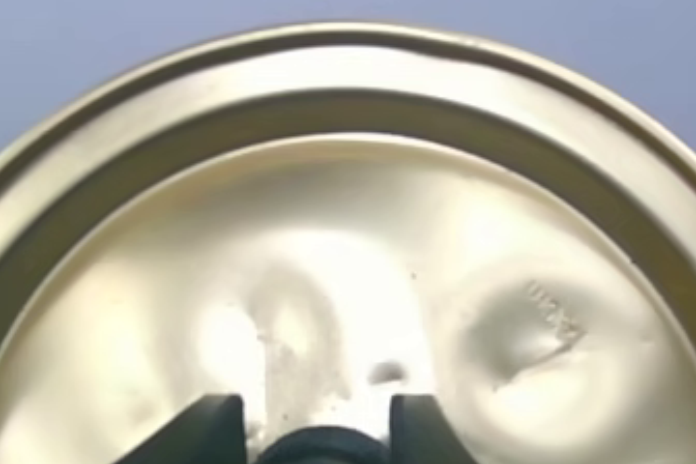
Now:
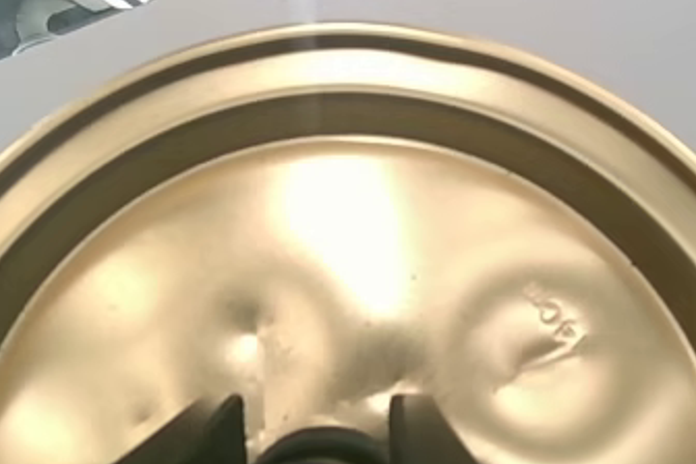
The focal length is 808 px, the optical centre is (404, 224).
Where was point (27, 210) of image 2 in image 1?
moved
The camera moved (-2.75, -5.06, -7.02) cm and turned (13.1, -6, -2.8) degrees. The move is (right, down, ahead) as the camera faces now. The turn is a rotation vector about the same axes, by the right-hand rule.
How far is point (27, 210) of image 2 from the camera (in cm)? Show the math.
In image 1: it moved, so can't triangulate
Depth ≈ 14.1 cm
